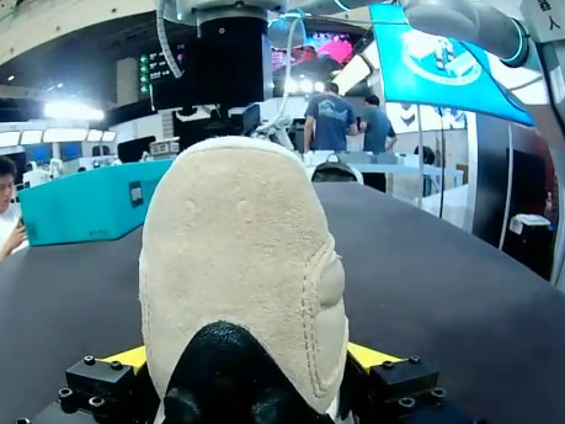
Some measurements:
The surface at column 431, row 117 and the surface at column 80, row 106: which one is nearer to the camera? The surface at column 431, row 117
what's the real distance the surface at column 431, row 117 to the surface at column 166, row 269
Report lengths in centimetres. 403.3 centimetres
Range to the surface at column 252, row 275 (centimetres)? 7.4 centimetres
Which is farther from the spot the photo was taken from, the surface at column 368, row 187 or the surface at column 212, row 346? The surface at column 368, row 187
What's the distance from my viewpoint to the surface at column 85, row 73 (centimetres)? 426.1 centimetres
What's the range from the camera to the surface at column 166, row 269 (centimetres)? 7.5 centimetres
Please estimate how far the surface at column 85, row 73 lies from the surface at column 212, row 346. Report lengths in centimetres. 712.5 centimetres
